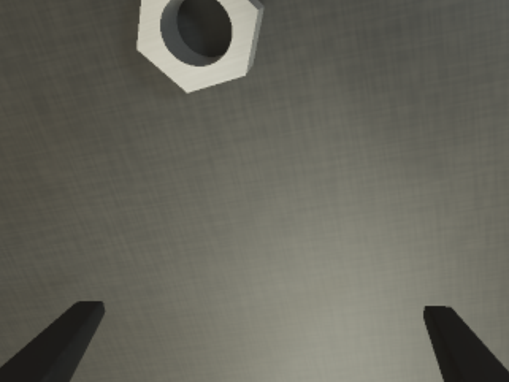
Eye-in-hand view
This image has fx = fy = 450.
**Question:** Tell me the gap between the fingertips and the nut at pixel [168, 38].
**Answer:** about 8.6 cm

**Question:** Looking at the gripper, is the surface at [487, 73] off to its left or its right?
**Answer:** right

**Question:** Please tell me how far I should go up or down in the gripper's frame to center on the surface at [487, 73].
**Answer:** 6.4 cm up

